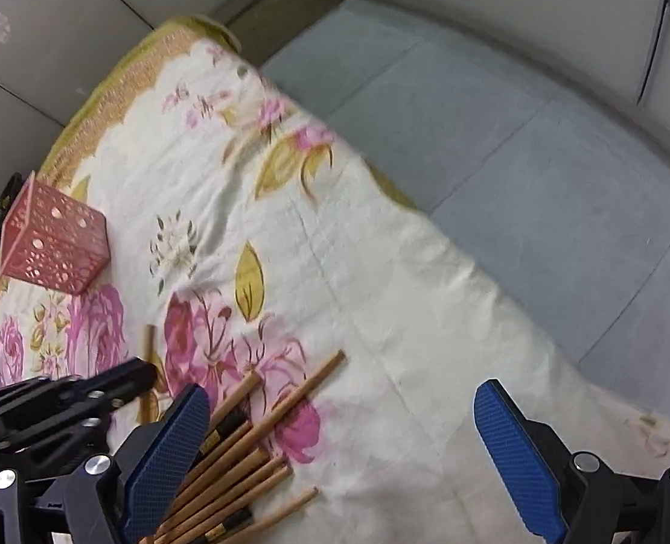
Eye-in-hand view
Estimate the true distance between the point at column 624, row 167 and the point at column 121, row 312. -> Around 0.663 metres
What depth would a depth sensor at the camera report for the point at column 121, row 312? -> Around 0.282 metres
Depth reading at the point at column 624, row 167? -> Around 0.420 metres
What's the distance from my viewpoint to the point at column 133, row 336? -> Around 0.266 metres
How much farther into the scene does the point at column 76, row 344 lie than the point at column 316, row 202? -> Around 0.083 metres
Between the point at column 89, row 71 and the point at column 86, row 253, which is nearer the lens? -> The point at column 86, row 253
